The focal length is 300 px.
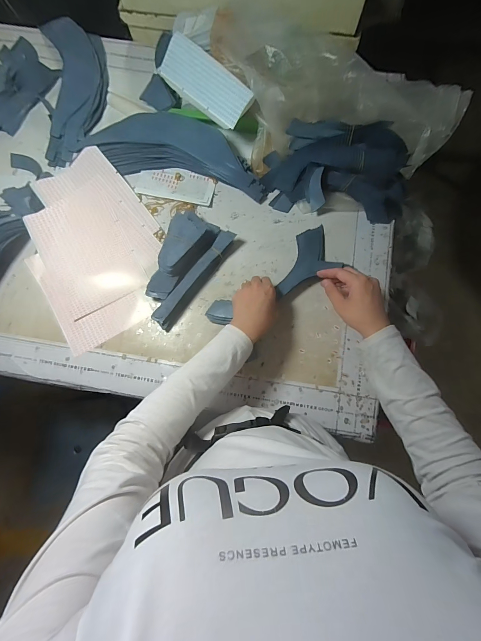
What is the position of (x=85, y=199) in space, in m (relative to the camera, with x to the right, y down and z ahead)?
(-0.290, -0.227, 0.562)

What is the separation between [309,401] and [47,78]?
810 millimetres

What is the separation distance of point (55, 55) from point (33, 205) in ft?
1.17

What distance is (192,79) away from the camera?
0.54 meters

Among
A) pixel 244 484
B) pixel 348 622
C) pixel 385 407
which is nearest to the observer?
pixel 348 622

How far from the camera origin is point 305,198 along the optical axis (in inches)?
22.12

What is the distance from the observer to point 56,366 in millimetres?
520

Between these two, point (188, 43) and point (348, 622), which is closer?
point (348, 622)

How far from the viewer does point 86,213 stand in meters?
0.56

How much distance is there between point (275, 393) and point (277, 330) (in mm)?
107

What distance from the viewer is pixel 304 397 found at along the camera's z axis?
1.660 ft

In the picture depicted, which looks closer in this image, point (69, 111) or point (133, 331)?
point (133, 331)

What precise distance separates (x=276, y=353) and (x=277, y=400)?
79mm

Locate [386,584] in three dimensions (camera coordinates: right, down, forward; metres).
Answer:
(0.078, 0.142, 0.161)

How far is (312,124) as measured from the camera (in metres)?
0.51

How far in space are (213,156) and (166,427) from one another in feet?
1.51

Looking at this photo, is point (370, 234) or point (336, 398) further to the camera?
point (370, 234)

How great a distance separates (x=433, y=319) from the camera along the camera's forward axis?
1110 mm

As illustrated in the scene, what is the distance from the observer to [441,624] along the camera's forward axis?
0.480ft

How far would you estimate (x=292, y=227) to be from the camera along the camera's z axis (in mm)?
565

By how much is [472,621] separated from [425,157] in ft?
2.01

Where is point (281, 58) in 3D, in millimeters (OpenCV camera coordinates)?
(62, -392, 449)

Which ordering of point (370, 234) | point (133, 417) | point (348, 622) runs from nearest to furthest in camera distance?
1. point (348, 622)
2. point (133, 417)
3. point (370, 234)
